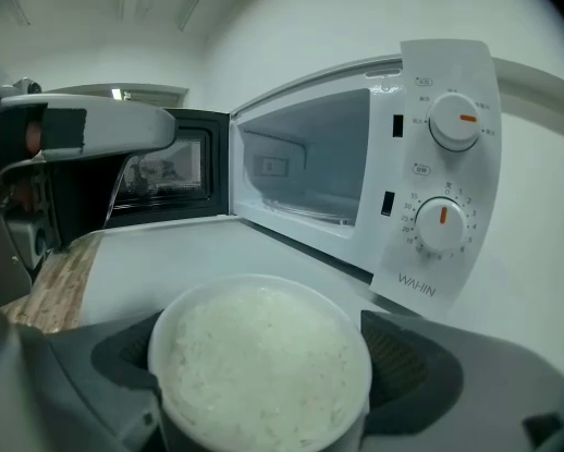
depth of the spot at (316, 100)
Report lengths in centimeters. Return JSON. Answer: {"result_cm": 19}
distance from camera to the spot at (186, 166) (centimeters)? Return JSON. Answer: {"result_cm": 31}
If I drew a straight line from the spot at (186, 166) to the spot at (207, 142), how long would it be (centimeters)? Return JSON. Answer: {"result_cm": 7}
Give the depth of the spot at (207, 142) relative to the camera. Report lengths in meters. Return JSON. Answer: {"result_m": 0.31}
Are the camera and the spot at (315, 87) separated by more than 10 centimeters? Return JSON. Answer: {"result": true}
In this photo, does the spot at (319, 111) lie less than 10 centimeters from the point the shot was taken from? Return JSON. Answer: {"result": false}
